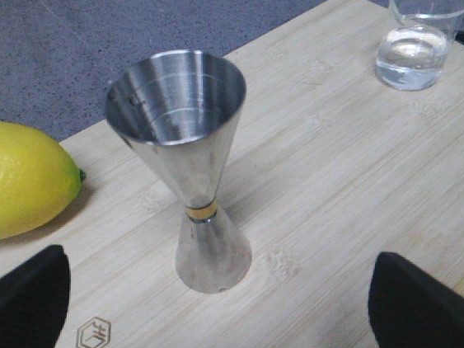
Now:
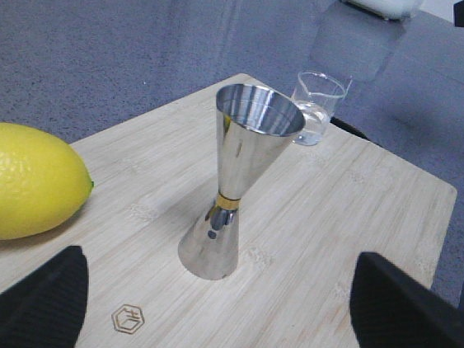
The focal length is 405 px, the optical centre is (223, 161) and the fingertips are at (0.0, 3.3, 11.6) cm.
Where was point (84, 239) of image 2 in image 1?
[79, 235]
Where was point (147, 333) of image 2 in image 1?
out of view
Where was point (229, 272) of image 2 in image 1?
[229, 285]
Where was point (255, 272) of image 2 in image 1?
[267, 286]
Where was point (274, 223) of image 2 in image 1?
[320, 214]
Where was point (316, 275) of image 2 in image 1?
[359, 297]
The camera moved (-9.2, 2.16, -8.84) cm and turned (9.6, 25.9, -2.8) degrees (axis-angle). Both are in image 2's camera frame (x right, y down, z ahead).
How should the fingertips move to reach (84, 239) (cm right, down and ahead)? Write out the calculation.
Same point in image 1: (79, 235)
Lens distortion: small
With the camera's turn undone = (79, 235) rotated by (-9.6, -25.9, 2.8) degrees = (-216, 334)
Disparity in x = -216 - 84 = -300 px
Pixels from centre = -216 - 223 = -439 px
Depth = (focal length * move right - pixels from centre * move ahead) / disparity = (405 * (-9.2) - (-439) * (-8.84)) / (-300) = (-3726 - 3880.76) / (-300) = -7606.76 / (-300) = 25.4 cm
Right of the camera = (x - centre x) * depth / focal length = (84 - 223) * 25.4 / 405 = -8.7 cm
Down from the camera = (y - centre y) * depth / focal length = (239 - 161) * 25.4 / 405 = 4.9 cm
From the fingertips = (right, down, depth) - fingertips = (-8.7, 4.9, 25.4) - (0.0, 3.3, 11.6) = (-8.7, 1.6, 13.8) cm
If I closed now, would that point be between the fingertips? no
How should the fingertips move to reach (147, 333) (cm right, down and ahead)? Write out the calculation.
Same point in image 1: out of view, so can't triangulate
Depth ≈ 21.9 cm
Right of the camera = (x - centre x) * depth / focal length = (147 - 223) * 21.9 / 405 = -4.1 cm
Down from the camera = (y - centre y) * depth / focal length = (333 - 161) * 21.9 / 405 = 9.3 cm
From the fingertips = (right, down, depth) - fingertips = (-4.1, 9.3, 21.9) - (0.0, 3.3, 11.6) = (-4.1, 6.0, 10.3) cm
If I closed now, would that point be between the fingertips? no
